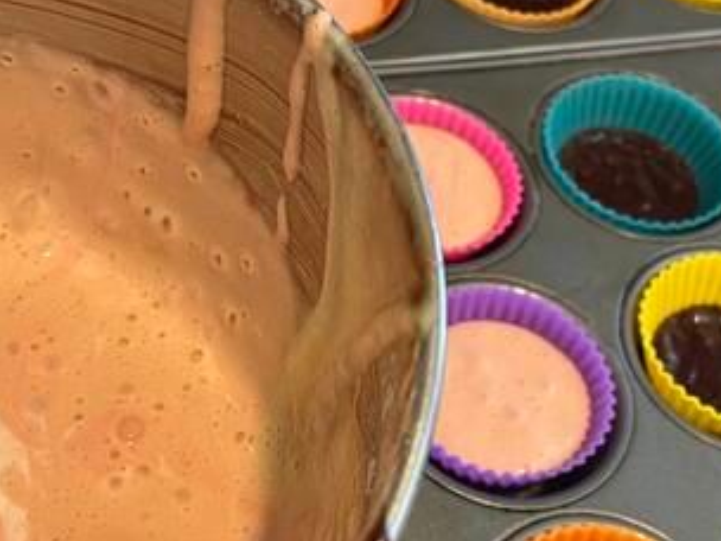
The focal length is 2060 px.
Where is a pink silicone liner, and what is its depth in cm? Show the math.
Pixel: (485, 150)
Endpoints: (430, 98), (506, 233)
Span in the image = sqrt((506 - 430)^2 + (233 - 98)^2) = 155 px
Real span ≈ 5.1 cm
Distance from the camera = focal length * real span / span in the image = 2060 * 5.1 / 155 = 67.8 cm
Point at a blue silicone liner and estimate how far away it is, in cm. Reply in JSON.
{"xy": [653, 122], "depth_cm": 71.5}
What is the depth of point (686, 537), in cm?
59.5
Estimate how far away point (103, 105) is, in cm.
49.9
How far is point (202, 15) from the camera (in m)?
0.472
